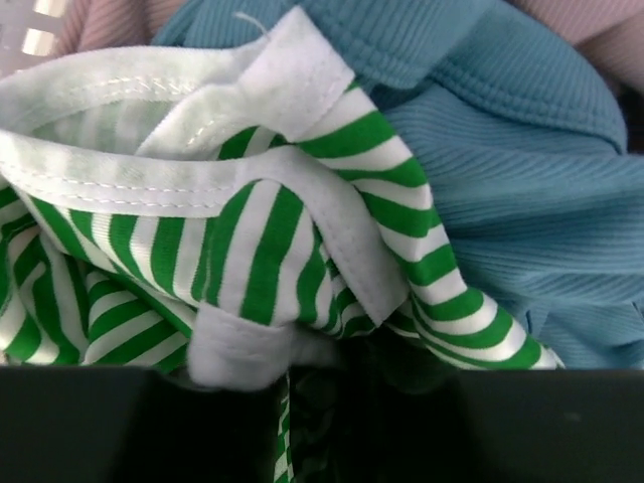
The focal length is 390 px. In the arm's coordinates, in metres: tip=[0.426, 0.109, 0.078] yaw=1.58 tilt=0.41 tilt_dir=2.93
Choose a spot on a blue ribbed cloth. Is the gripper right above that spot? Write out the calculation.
Blue ribbed cloth: pixel (523, 201)
Spot straight below the gripper: (318, 296)
Offset right in the image ≈ 0.047 m
Offset up in the image ≈ 0.052 m
Image right, in the arm's axes = (cos(yaw), sin(yaw)) = (cos(1.58), sin(1.58)) = (-0.009, 1.000)
Image up, in the arm's axes = (-sin(yaw), cos(yaw)) = (-1.000, -0.009)
Move = offset right × image right + offset up × image up = 0.047 × (-0.009, 1.000) + 0.052 × (-1.000, -0.009) = (-0.052, 0.047) m
Goal = tip + move = (0.426, 0.109) + (-0.052, 0.047) = (0.374, 0.156) m
Length of the move = √((-0.052)² + 0.047²) = 0.070 m
Lined up (within 0.02 m)? 0.070 ≥ 0.02, so no
